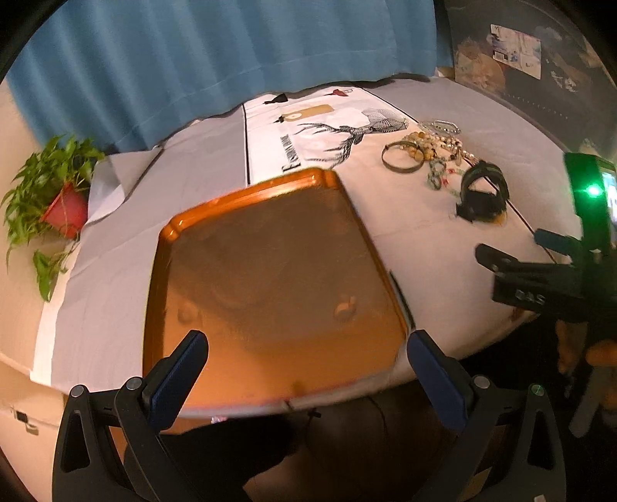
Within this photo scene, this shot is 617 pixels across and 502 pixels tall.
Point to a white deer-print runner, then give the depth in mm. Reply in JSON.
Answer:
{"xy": [339, 131], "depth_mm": 366}

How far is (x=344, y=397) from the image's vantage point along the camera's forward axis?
0.172 meters

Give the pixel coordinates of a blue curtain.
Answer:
[231, 58]

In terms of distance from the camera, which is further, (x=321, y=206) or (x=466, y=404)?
(x=321, y=206)

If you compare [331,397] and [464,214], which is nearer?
[331,397]

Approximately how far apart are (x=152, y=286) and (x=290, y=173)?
0.225 metres

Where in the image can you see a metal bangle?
[401,158]

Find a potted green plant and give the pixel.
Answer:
(58,193)

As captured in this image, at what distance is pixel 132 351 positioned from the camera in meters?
0.213

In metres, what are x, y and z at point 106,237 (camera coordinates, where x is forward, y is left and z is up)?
(0.374, 0.432, 0.053)

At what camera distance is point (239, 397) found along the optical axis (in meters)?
0.171

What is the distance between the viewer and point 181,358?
8.1 centimetres

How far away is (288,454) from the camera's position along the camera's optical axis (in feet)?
1.716

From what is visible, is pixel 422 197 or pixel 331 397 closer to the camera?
pixel 331 397

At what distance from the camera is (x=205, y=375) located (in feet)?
0.612

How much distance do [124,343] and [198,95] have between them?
1.995 feet

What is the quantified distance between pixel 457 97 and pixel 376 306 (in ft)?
2.010

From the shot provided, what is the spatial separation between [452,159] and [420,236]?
0.167 metres

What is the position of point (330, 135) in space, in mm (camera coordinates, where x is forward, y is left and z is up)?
(363, -41, 216)

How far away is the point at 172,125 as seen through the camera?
527 millimetres

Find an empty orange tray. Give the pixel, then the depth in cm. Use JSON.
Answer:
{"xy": [270, 278], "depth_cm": 22.8}

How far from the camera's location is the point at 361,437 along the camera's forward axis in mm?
518
